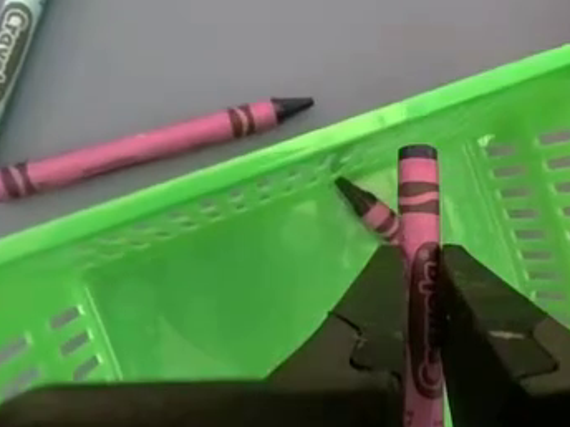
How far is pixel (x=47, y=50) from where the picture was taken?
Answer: ~0.160 m
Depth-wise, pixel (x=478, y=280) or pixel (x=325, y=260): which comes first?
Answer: pixel (x=478, y=280)
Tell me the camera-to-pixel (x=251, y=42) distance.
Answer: ~0.163 m
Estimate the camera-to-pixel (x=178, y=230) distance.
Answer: ~0.147 m
